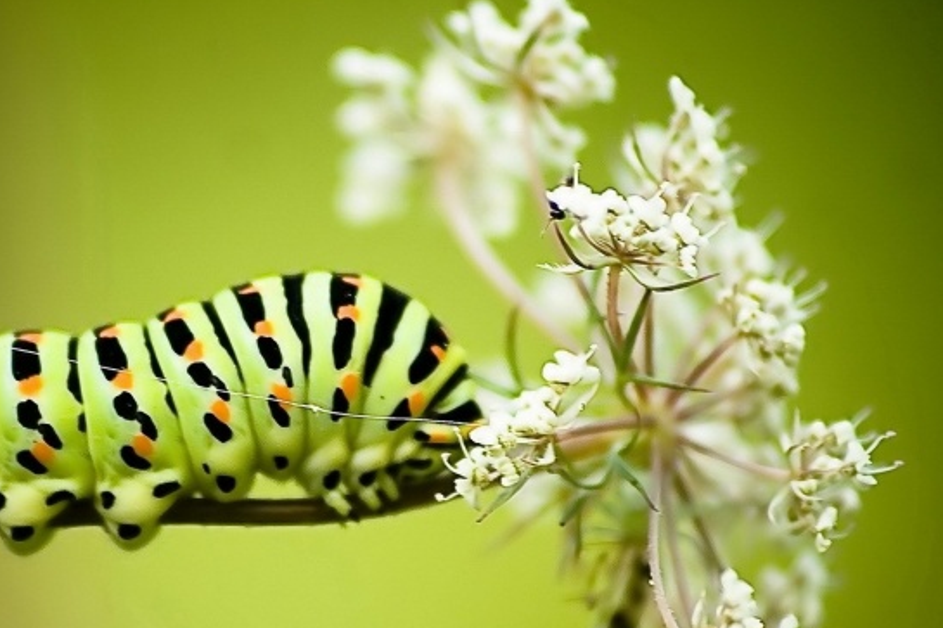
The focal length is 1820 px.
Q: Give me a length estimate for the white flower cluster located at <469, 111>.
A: 1.5 cm
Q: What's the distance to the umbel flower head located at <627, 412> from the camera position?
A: 7.8 cm
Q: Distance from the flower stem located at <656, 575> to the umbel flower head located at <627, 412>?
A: 0.8 cm
